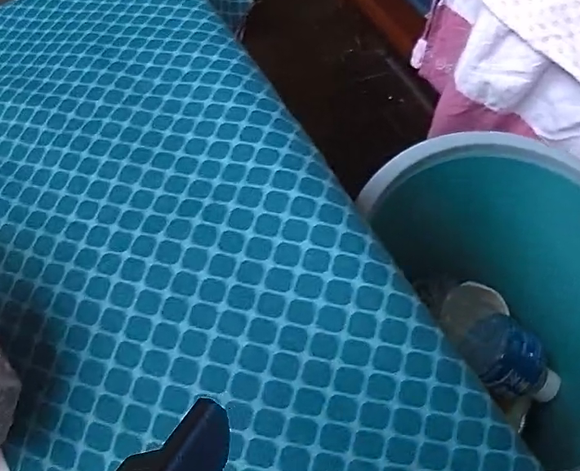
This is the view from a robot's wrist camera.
Question: When you look at this picture and think about how far things are from the camera, which would you say is nearer, the spot at pixel [405, 104] or the spot at pixel [112, 284]?
Answer: the spot at pixel [112, 284]

Question: Could you figure out which of the spot at pixel [138, 365] and the spot at pixel [104, 113] is farther away?
Answer: the spot at pixel [104, 113]

Question: What is the distance between the spot at pixel [112, 284] and the spot at pixel [274, 339], measured point to point?
Answer: roughly 7 cm

Question: Could you estimate how far the spot at pixel [274, 339] is from the camera?
Answer: roughly 19 cm

Question: If I'm looking through this camera, how far away is the spot at pixel [509, 321]?
Answer: roughly 36 cm

Question: If I'm looking through this camera, how far away is the spot at pixel [23, 251]?
Answer: roughly 21 cm

